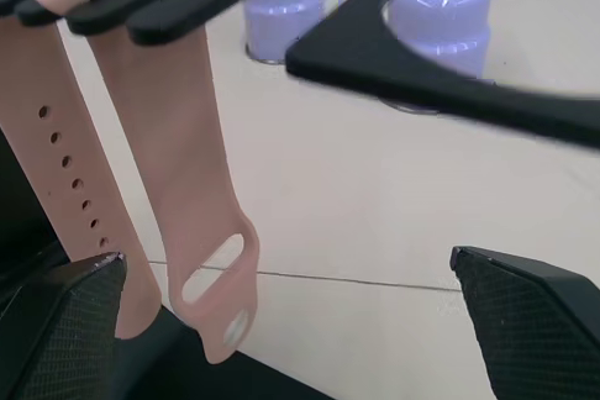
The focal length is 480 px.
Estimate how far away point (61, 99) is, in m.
0.101
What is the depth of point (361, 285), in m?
0.234
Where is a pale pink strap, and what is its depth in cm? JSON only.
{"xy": [19, 66], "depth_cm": 9.1}
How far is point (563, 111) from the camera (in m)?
0.061
